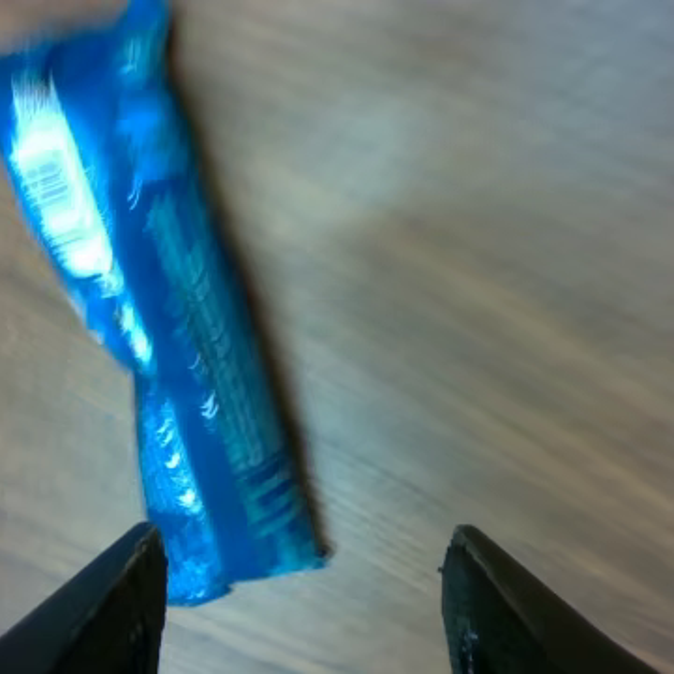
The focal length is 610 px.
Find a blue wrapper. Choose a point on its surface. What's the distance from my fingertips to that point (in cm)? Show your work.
Where the fingertips would meet: pixel (300, 557), depth ~ 9.5 cm
Blue wrapper: pixel (72, 96), depth ~ 16.4 cm
Forward = object depth - fingertip depth = 16.4 - 9.5 = 6.9 cm
Right of the fingertips ~ -6.2 cm
Down from the fingertips ~ -10.0 cm
Total distance = sqrt(forward**2 + right**2 + down**2) = sqrt(6.9**2 + (-6.2)**2 + (-10.0)**2) = 13.6 cm
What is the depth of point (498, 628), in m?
0.07
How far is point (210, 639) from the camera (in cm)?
25.3
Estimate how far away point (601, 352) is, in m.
0.18
